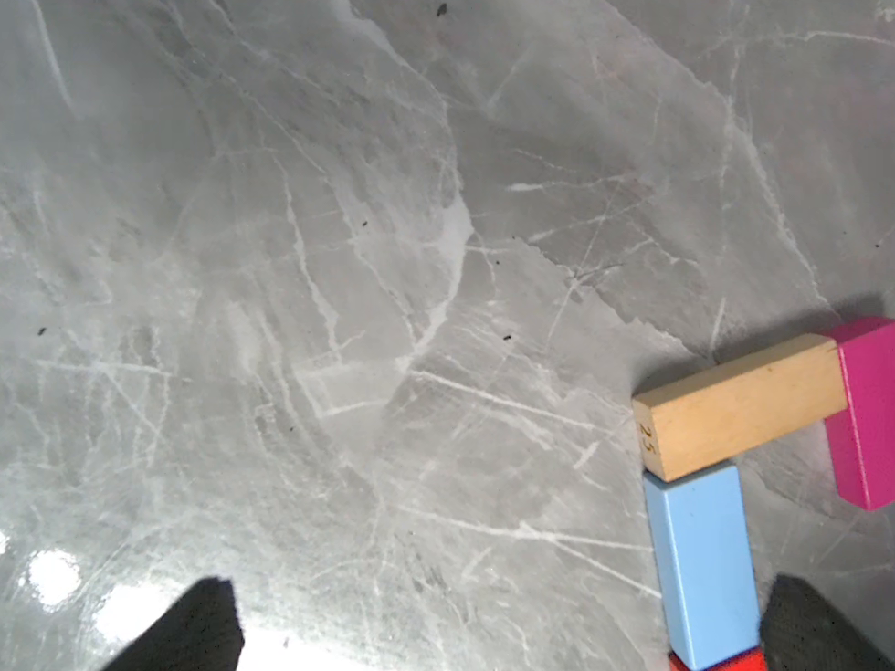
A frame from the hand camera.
Input: Could you tell me how long the light blue block at (x=696, y=511) is in the real world, in millimetres?
Output: 61 mm
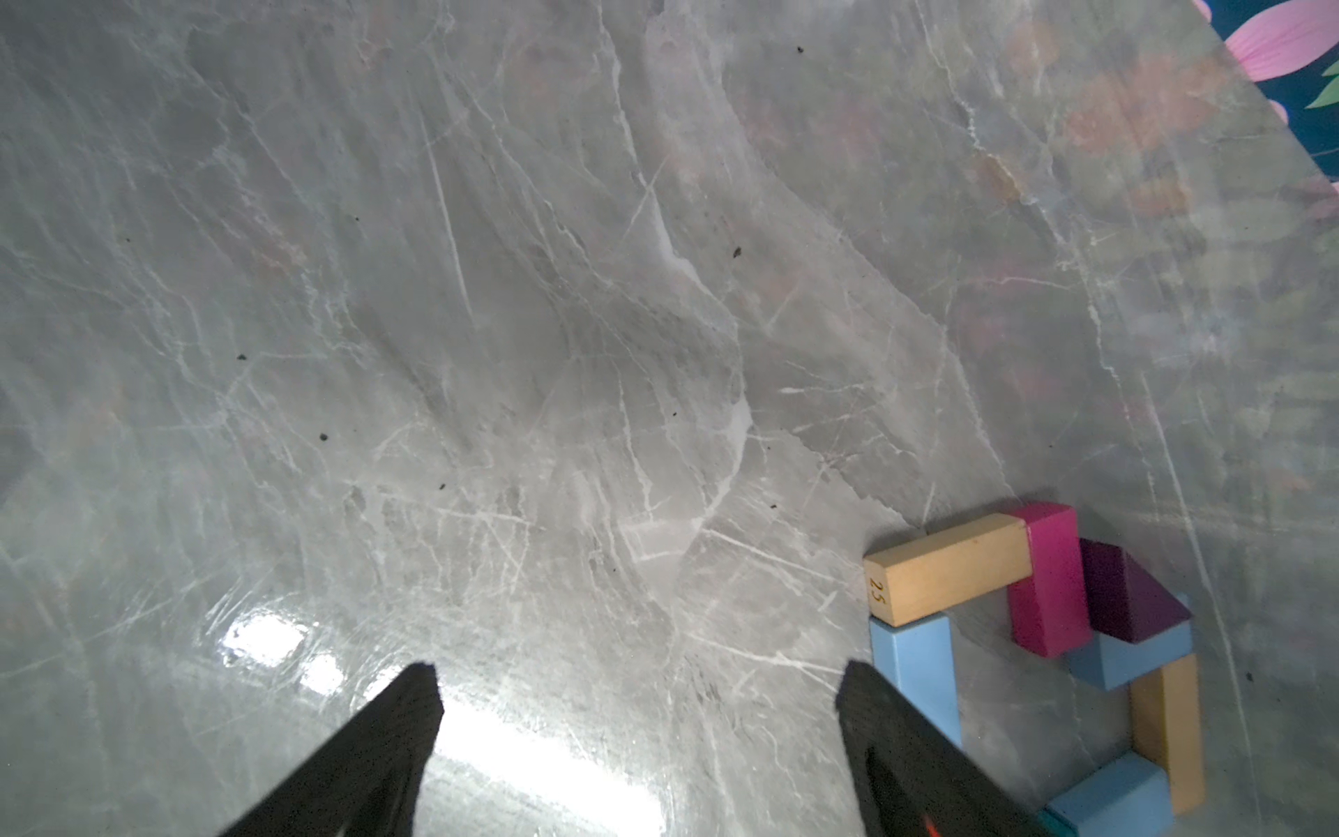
Input: Could you tell me how long the wooden block at (x=923, y=577) is in the real world, in millimetres?
Output: 78 mm
